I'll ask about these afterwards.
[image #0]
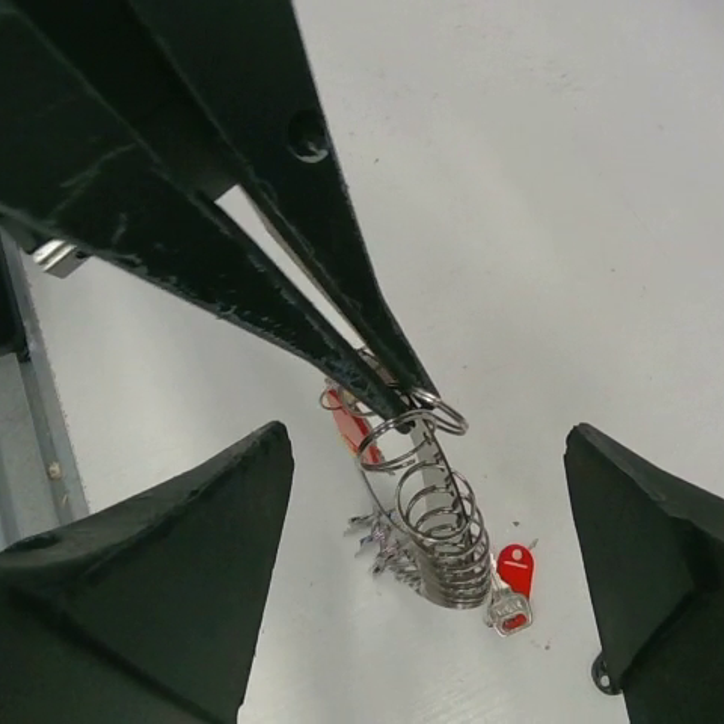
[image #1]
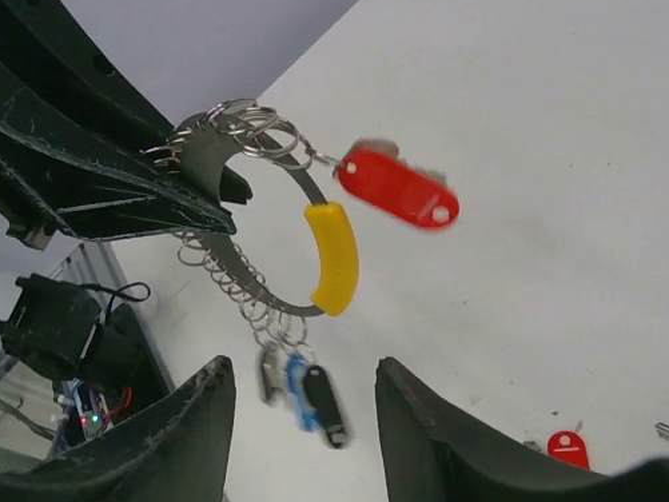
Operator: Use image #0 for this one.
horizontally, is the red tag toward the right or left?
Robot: right
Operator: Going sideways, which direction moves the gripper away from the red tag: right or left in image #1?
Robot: left
